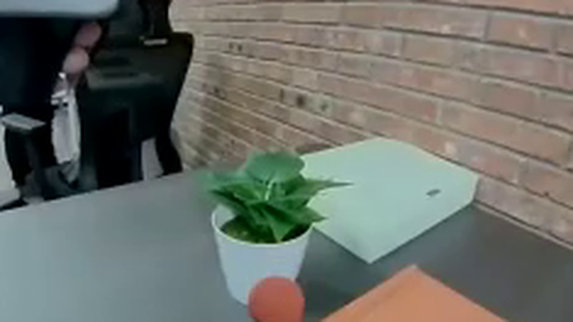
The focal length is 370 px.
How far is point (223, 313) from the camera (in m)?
0.40
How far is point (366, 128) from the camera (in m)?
0.88
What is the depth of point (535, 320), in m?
0.38
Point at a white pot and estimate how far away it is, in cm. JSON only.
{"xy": [247, 262], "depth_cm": 37.5}
